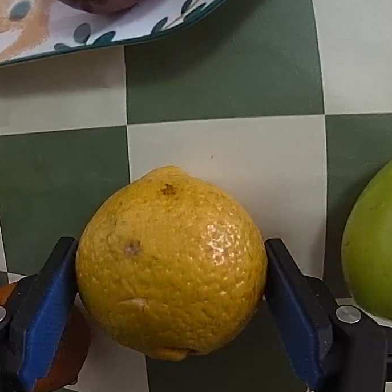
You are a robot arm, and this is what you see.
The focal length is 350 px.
20 centimeters: is the yellow lemon at (168, 260) farther than that from the camera?
nope

21 centimeters: is point (75, 327) farther than that from the camera?
nope

4 centimeters: is point (146, 201) farther than that from the camera?
yep

20 centimeters: is point (375, 207) farther than that from the camera?
nope

7 centimeters: is point (39, 229) farther than that from the camera?
yep

